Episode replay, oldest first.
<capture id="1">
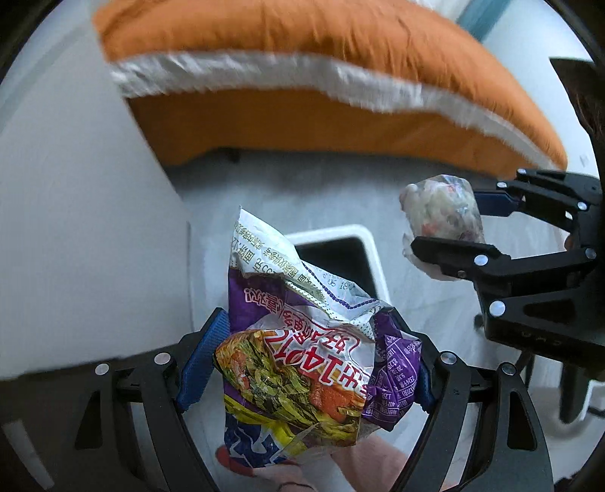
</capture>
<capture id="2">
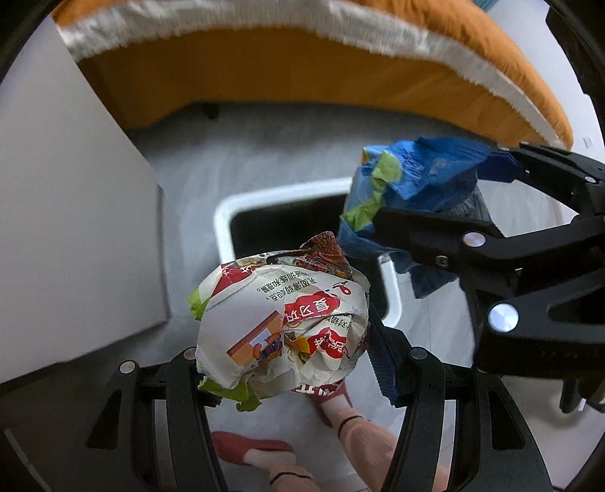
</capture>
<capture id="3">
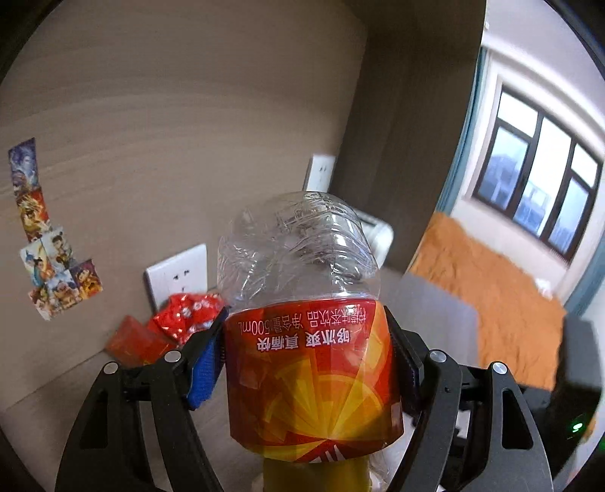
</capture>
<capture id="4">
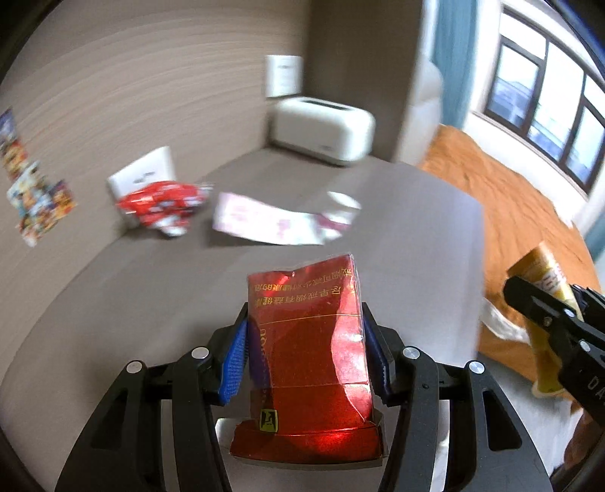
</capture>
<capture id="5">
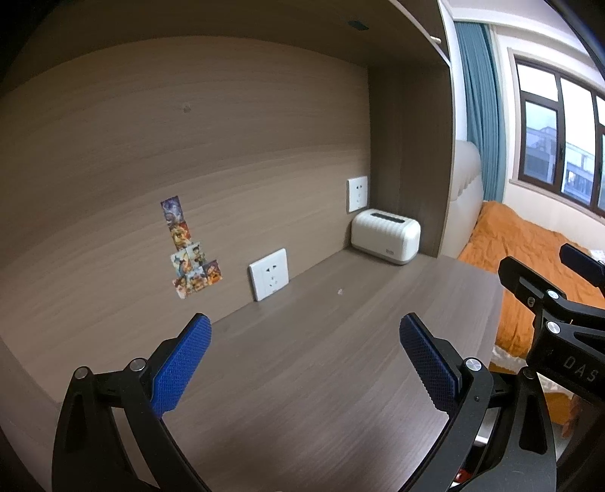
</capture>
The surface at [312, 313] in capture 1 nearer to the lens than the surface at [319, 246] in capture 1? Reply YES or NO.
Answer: YES
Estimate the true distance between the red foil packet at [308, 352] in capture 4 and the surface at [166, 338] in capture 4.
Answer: About 163 millimetres, straight-line.
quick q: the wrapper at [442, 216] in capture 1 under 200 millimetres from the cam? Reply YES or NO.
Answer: YES
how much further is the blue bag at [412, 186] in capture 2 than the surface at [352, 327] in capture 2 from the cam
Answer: It's 21 millimetres deeper.
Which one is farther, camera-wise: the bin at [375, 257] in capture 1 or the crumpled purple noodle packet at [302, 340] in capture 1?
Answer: That's the bin.
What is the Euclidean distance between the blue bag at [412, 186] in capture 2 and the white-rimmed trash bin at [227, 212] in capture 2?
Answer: That's roughly 217 millimetres.
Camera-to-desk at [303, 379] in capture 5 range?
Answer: The camera is 301 millimetres from the desk at [303, 379] in capture 5.
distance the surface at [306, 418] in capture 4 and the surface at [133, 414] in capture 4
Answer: It comes to 57 millimetres.
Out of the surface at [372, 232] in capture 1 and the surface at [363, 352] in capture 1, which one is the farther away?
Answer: The surface at [372, 232] in capture 1 is deeper.
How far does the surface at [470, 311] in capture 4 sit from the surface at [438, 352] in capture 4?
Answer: roughly 75 millimetres
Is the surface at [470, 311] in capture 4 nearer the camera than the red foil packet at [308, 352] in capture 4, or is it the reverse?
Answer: the red foil packet at [308, 352] in capture 4
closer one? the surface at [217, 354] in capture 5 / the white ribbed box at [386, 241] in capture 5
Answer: The surface at [217, 354] in capture 5.
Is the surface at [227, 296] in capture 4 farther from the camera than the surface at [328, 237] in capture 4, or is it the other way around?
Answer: Looks like the surface at [328, 237] in capture 4.
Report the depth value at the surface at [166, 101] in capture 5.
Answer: About 225 millimetres.
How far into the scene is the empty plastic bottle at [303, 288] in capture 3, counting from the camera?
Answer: It's roughly 93 millimetres from the lens.
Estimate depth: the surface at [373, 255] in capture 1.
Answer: About 381 millimetres from the camera.
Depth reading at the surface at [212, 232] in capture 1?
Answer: I'd say 648 millimetres.
